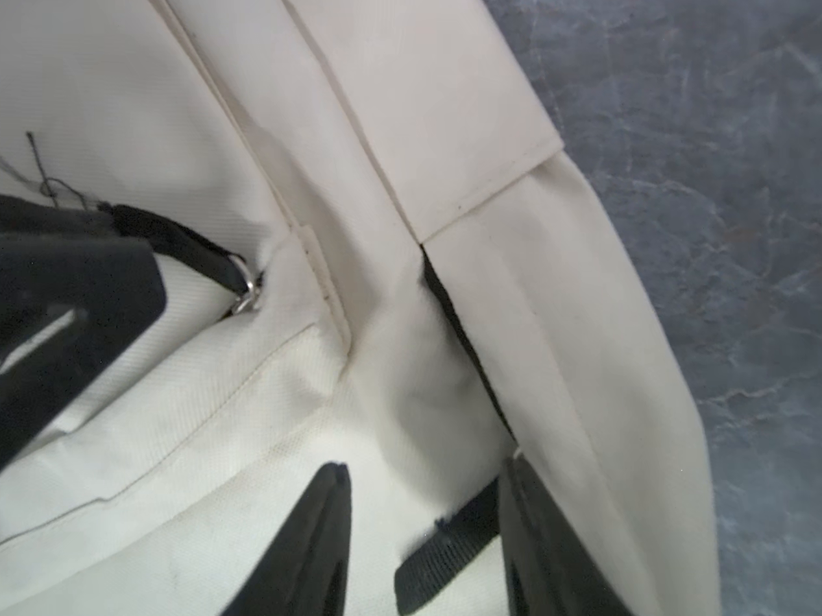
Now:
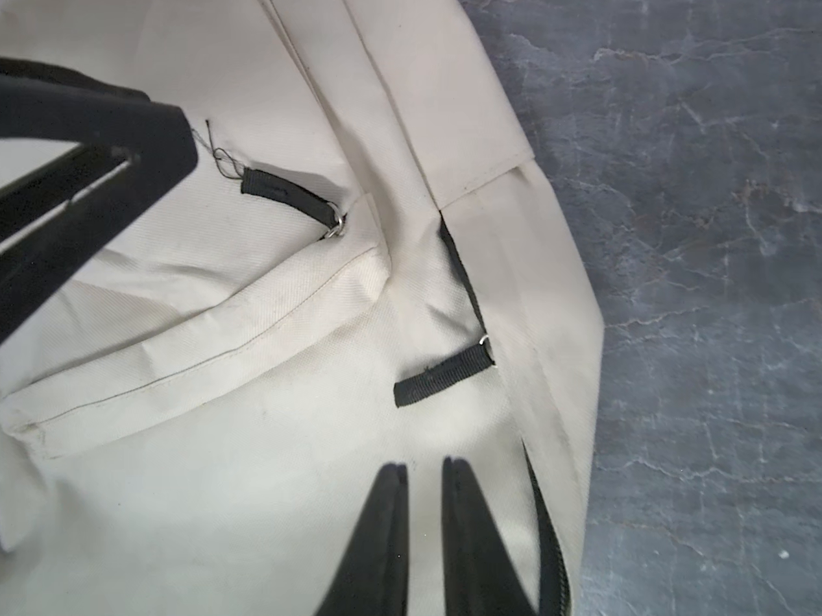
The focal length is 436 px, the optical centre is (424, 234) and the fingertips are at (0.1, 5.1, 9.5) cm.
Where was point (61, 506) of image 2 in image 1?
out of view
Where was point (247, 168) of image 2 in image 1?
[103, 205]
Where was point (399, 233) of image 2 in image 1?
[360, 283]
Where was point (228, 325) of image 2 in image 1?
[90, 465]
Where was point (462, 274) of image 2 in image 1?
[465, 347]
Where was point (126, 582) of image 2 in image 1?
out of view
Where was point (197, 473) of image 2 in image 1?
out of view
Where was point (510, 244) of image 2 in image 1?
[540, 293]
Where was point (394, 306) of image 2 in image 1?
[361, 399]
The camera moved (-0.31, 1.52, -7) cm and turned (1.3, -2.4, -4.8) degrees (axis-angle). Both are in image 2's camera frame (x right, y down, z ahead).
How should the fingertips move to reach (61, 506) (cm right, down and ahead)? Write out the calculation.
Match in image 1: out of view, so can't triangulate
Estimated depth ≈ 22.7 cm
Right of the camera ≈ -18.9 cm
Down from the camera ≈ 13.2 cm
From the fingertips = (right, down, depth) − fingertips = (-18.9, 13.2, 22.7) − (0.1, 5.1, 9.5) = (-19.0, 8.1, 13.2) cm
If I closed now, would that point be between the fingertips? no
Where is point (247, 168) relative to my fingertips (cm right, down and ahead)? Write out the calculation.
Match in image 1: (103, 205)
Lens distortion: small
With the camera's turn undone = (103, 205) rotated by (-1.3, 2.4, 4.8) degrees = (134, 190)
Shift in x = 134 − 247 = -113 px
Pixels from centre = 134 − 424 = -290 px
Depth = (focal length × move right − pixels from centre × move ahead) / shift = (436 × (-0.31) − (-290) × (-7)) / (-113) = (-135.16 − 2030) / (-113) = -2165.16 / (-113) = 19.2 cm
Right of the camera ≈ -7.7 cm
Down from the camera ≈ -2.7 cm
From the fingertips = (right, down, depth) − fingertips = (-7.7, -2.7, 19.2) − (0.1, 5.1, 9.5) = (-7.8, -7.8, 9.7) cm
If I closed now, would that point be between the fingertips? no
